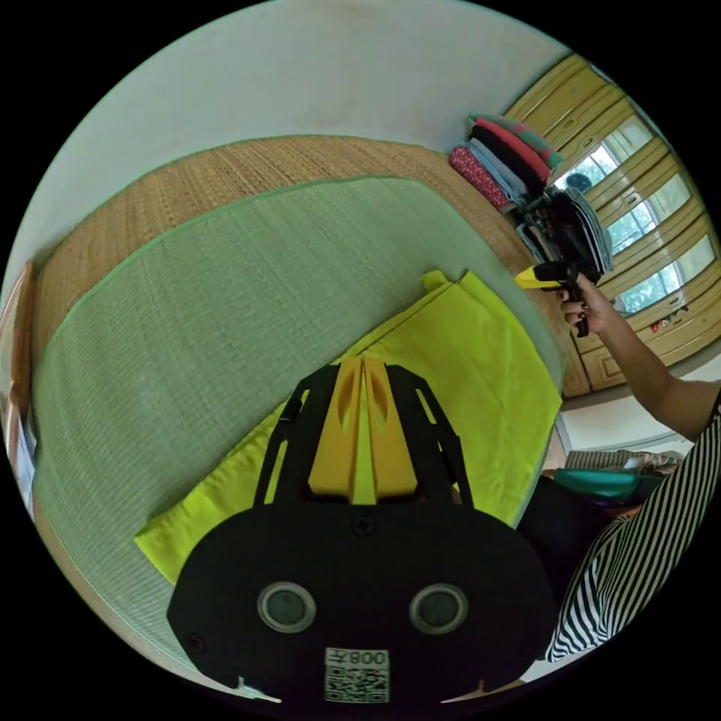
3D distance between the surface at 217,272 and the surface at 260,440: 0.21 meters.
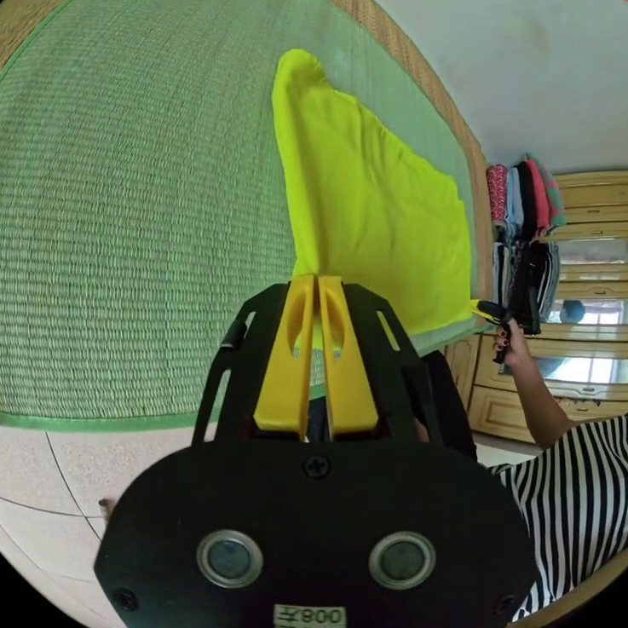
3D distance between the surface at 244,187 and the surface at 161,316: 0.14 meters.
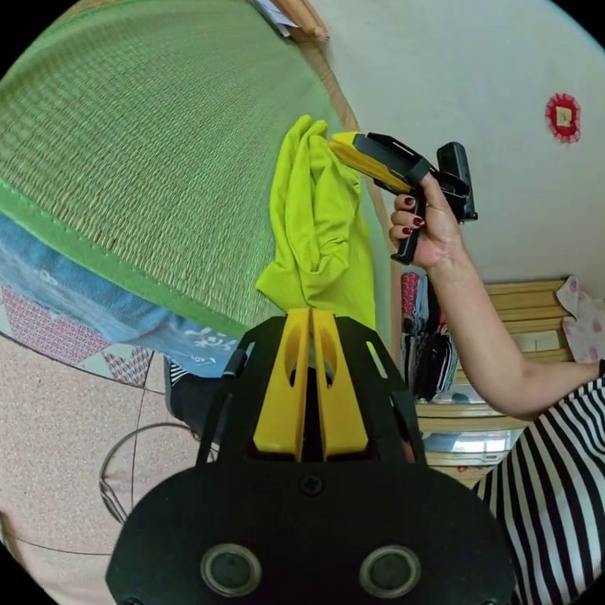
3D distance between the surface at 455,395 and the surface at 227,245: 1.84 meters.
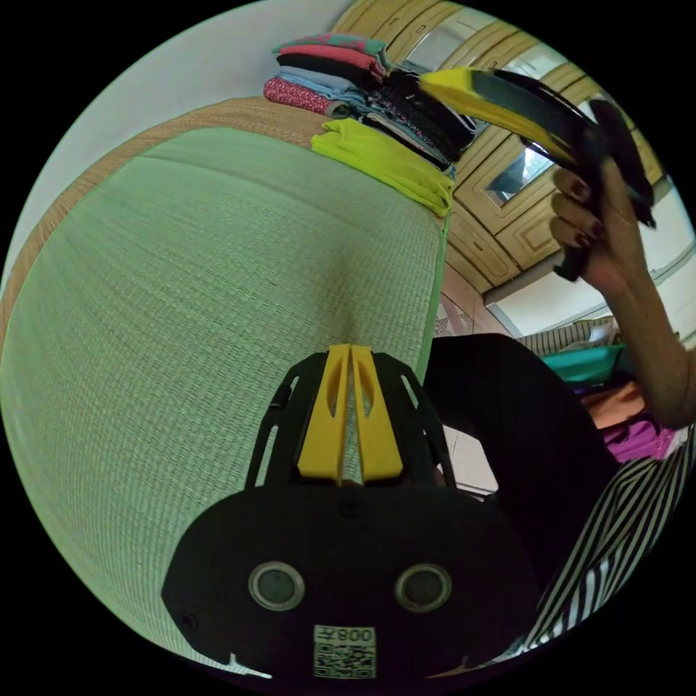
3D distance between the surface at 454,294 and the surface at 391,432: 1.49 meters.
